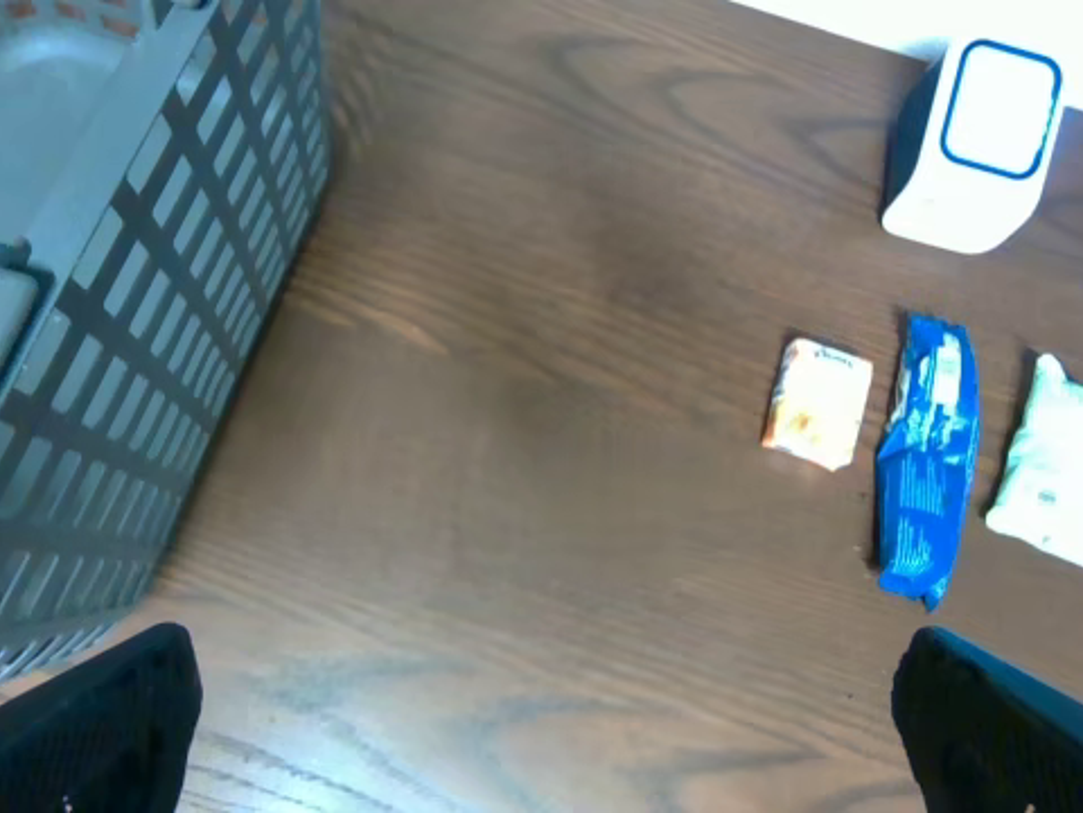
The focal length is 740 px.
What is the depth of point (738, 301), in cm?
51.4
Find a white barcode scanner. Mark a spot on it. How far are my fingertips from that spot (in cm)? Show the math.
Where the fingertips would meet: pixel (533, 666), depth ≈ 9.5 cm
White barcode scanner: pixel (975, 132), depth ≈ 48.4 cm
Forward = object depth - fingertip depth = 48.4 - 9.5 = 38.9 cm
Right of the fingertips ≈ 29.1 cm
Down from the fingertips ≈ -21.7 cm
Straight-line distance = √(forward² + right² + down²) = √(38.9² + 29.1² + (-21.7)²) = 53.2 cm
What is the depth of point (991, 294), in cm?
53.7
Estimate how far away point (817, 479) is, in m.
0.485
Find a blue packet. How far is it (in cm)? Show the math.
Position in the image: (930, 443)
Edge pixels: (900, 593), (953, 325)
Size in the image = √((953 - 900)² + (593 - 325)²) = 273 px
Physical size ≈ 18.4 cm
Depth = focal length · physical size / size in the image = 740 · 18.4 / 273 = 49.9 cm
